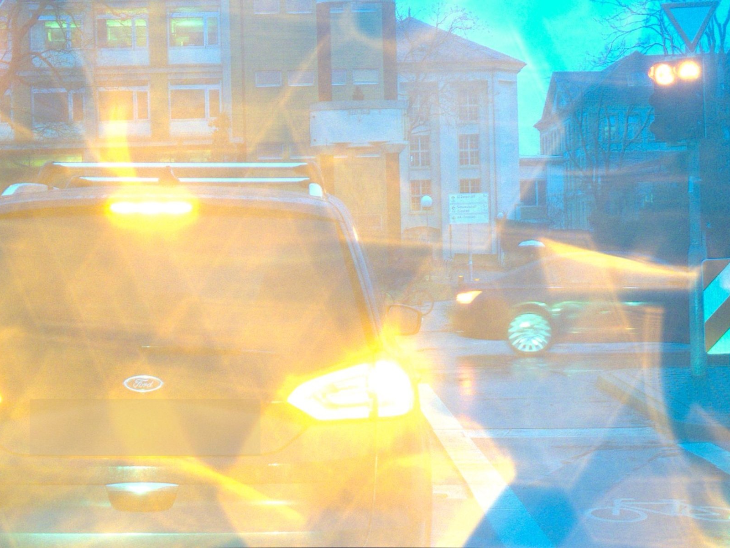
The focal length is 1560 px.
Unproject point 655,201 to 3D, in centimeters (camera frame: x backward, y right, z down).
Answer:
(-1259, 233, -58)

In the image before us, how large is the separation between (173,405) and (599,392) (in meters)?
8.28

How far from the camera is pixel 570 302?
1264cm

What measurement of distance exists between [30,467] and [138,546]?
0.40 metres

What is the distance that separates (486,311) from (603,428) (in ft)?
4.32

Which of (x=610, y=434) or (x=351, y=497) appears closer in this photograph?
(x=351, y=497)

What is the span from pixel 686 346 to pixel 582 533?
170 cm

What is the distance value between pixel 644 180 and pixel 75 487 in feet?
28.2

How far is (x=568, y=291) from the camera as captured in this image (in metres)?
12.7

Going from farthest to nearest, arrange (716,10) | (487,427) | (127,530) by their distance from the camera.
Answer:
(716,10), (487,427), (127,530)

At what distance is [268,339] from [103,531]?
2.47 ft

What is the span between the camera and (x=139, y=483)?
4685 millimetres

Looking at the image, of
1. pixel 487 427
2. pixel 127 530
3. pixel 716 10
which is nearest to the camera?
pixel 127 530

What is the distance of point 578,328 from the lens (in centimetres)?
1267

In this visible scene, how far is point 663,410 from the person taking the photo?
12554 mm

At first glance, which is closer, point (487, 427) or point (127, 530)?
point (127, 530)

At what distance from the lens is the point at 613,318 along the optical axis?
12.6m

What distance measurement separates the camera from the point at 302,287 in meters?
4.80

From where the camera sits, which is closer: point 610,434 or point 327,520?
point 327,520

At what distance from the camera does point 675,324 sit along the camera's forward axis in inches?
494

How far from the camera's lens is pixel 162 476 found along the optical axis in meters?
4.67

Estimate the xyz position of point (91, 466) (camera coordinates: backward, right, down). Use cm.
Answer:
(-470, -82, 58)

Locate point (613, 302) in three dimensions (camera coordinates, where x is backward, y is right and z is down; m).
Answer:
(-12.59, 1.99, 0.23)
